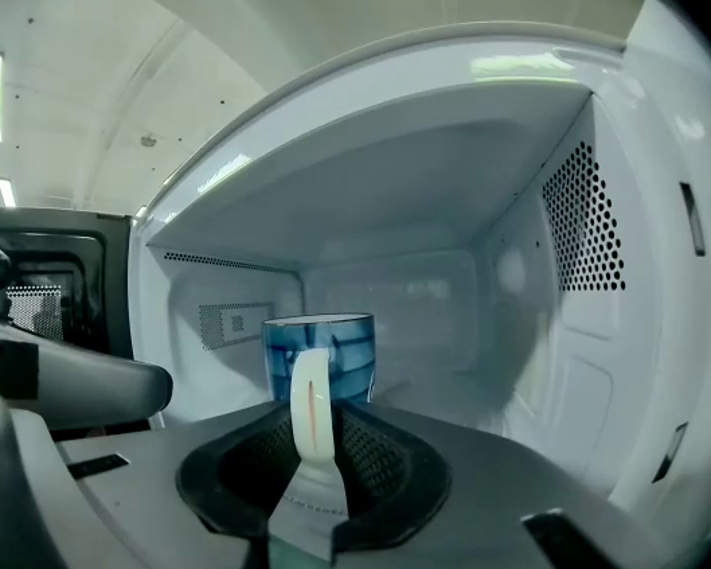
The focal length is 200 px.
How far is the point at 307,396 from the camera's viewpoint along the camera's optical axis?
8.5 centimetres

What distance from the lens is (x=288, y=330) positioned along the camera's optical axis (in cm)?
9.9

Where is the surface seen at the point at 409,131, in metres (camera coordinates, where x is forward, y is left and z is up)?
(0.069, -0.022, 0.059)

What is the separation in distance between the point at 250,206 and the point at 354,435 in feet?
0.44

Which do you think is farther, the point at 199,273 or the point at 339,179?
the point at 199,273

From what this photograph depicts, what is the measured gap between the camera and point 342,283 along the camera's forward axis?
13.49 inches

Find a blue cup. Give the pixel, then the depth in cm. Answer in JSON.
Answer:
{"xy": [352, 353], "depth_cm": 10.8}

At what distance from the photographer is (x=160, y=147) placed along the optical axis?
196.8 cm

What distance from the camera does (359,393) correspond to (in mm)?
110

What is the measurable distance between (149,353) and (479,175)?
0.28 metres

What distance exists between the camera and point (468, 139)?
7.3 cm

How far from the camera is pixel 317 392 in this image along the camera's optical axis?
8.8 cm

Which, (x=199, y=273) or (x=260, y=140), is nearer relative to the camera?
(x=260, y=140)

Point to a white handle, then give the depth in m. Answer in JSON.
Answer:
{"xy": [309, 404], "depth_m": 0.083}

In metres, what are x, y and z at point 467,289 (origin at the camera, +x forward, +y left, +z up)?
(0.275, -0.157, -0.006)

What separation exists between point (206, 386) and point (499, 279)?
0.32m

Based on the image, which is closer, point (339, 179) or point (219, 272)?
point (339, 179)

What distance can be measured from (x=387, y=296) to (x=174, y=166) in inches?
169.88

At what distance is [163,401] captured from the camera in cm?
6.0
